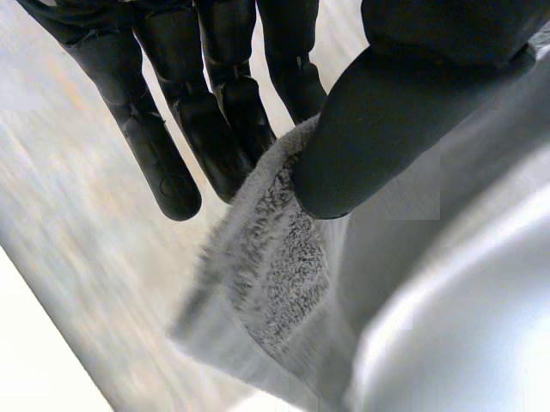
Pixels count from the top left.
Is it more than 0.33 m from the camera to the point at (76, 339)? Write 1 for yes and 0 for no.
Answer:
1
